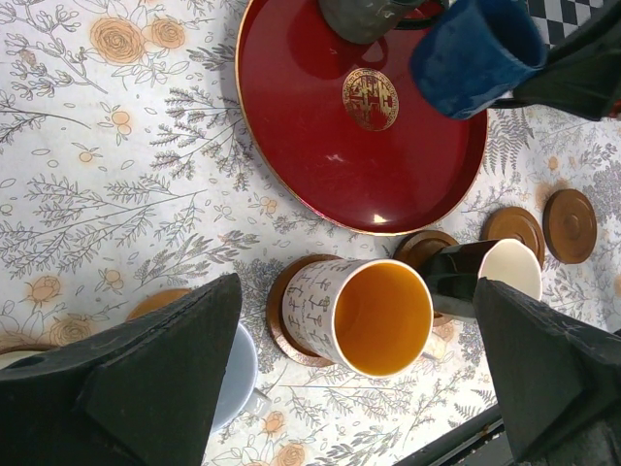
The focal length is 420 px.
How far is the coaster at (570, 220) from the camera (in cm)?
60.7
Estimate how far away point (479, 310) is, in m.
0.146
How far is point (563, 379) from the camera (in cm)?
8.6
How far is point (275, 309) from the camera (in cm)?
38.7
